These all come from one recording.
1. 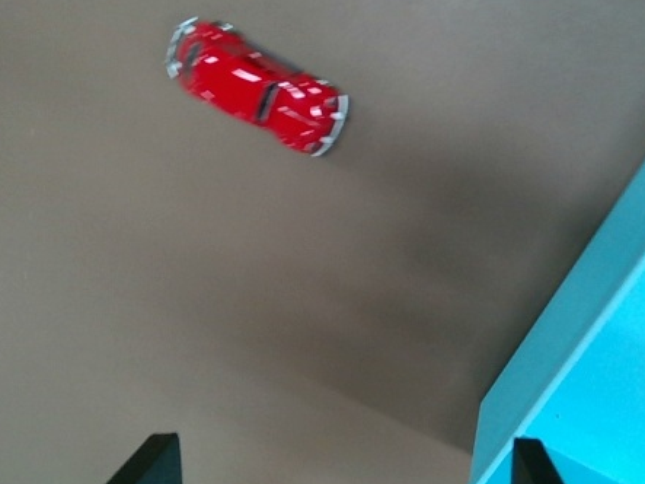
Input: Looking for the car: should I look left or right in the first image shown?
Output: Left
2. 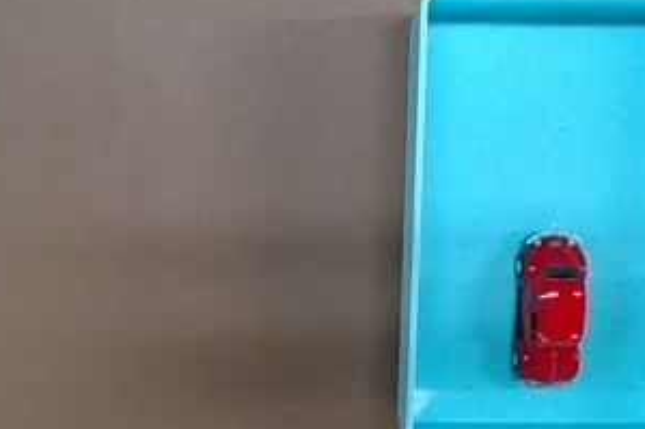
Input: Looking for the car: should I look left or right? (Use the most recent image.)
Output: Right
